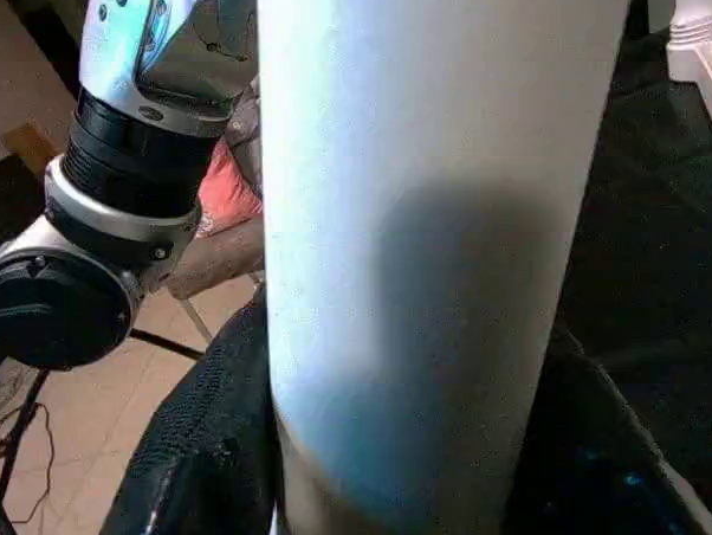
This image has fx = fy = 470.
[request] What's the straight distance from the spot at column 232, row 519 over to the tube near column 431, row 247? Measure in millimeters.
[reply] roughly 48 mm
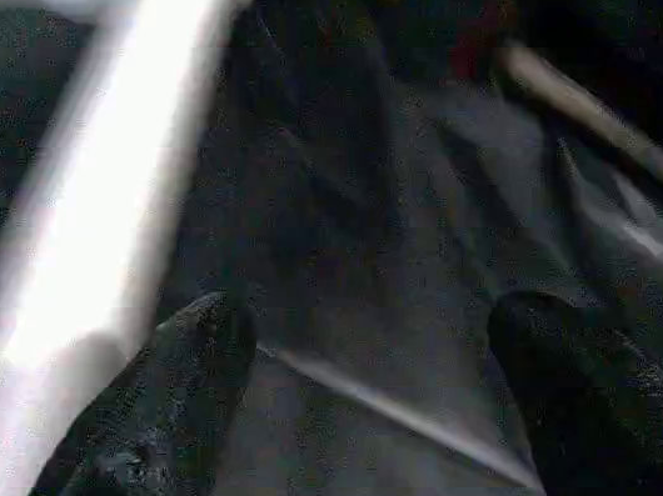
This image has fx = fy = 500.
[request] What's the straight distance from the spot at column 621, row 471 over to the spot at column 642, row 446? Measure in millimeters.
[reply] roughly 6 mm
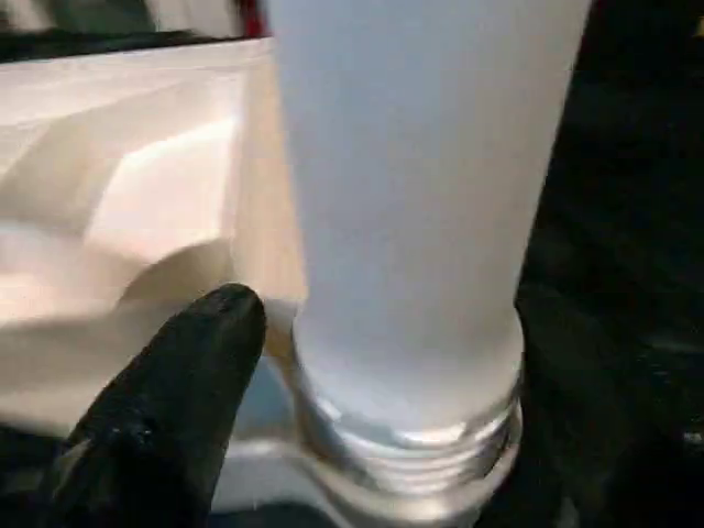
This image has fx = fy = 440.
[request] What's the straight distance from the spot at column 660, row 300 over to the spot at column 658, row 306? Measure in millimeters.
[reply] roughly 4 mm
